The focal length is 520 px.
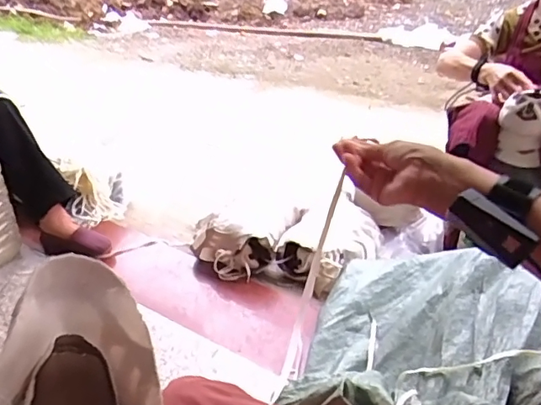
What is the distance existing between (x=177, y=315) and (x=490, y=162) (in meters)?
0.902

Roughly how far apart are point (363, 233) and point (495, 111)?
46.8cm

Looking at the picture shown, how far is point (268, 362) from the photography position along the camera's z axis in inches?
42.07

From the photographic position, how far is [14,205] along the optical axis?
1436mm

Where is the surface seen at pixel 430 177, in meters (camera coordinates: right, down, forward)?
(0.153, -0.024, 0.500)

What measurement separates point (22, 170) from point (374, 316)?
994 millimetres

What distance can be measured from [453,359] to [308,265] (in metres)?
0.518

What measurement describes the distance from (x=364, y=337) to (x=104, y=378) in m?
0.722

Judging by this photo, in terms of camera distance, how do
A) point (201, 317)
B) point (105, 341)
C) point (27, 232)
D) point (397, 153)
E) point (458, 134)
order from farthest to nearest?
point (27, 232) > point (458, 134) > point (201, 317) > point (397, 153) > point (105, 341)

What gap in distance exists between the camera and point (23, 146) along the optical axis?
1353 mm

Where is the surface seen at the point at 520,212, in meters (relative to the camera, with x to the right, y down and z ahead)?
(0.212, 0.008, 0.446)

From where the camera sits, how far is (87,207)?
159.6cm

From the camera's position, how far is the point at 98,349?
1.441 ft

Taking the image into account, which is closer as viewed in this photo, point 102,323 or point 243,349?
point 102,323

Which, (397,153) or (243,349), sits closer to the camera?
(397,153)

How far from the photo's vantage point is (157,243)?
1489 mm

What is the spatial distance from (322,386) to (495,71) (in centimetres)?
110.8

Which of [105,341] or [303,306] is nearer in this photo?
[105,341]

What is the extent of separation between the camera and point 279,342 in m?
1.115

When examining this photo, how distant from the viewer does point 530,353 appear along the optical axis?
74.3cm

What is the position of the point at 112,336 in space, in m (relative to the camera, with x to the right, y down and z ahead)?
(-0.135, 0.115, 0.441)

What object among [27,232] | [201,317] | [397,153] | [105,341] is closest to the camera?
[105,341]

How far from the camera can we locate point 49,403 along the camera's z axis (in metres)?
0.413
